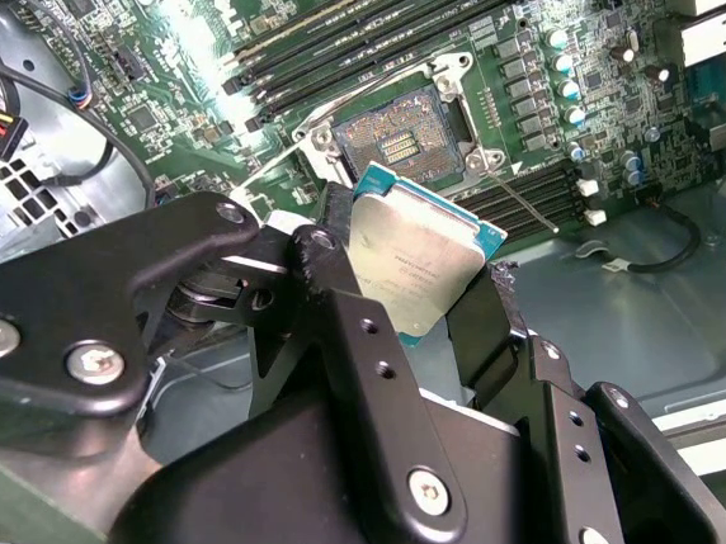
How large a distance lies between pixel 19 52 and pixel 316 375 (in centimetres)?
28.3

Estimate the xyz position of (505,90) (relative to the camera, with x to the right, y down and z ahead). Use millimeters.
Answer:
(74, -94, 259)

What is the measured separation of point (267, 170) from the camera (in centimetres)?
29.0

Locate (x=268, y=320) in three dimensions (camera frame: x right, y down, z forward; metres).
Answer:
(-0.021, 0.011, 0.112)

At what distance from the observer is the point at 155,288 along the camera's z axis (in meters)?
0.084

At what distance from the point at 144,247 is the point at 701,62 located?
0.907 feet

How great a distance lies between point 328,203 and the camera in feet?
0.440

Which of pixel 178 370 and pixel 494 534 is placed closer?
pixel 494 534

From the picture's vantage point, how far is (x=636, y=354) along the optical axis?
8.63 inches

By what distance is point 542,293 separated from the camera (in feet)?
0.912

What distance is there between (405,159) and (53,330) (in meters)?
0.236

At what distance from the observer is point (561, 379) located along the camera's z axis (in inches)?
4.26

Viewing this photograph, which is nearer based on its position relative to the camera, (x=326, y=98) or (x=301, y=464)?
(x=301, y=464)

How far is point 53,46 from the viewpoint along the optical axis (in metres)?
0.258

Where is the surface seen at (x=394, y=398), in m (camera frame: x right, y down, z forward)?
(0.005, 0.019, 0.075)

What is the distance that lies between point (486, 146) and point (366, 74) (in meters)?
0.076

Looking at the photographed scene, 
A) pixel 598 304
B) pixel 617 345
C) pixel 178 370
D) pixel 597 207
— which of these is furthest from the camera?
pixel 178 370

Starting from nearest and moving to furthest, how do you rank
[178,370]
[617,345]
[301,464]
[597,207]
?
[301,464] < [617,345] < [597,207] < [178,370]

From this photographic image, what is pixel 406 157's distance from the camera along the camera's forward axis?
279mm

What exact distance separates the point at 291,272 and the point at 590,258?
0.227 meters

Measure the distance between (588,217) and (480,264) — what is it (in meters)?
0.167

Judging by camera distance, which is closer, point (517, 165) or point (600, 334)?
point (600, 334)

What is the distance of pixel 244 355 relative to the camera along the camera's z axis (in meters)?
0.356
